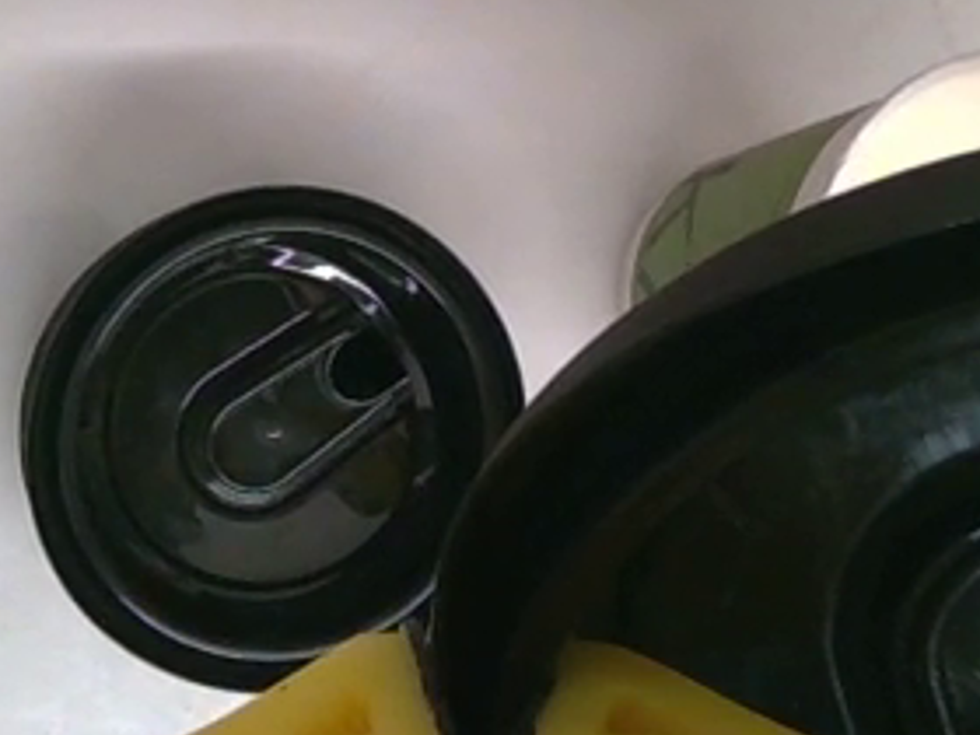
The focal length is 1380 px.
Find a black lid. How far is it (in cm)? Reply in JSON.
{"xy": [271, 393], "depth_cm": 25.8}
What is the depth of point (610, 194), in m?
0.326
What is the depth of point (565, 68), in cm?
32.4
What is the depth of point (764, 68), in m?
0.339
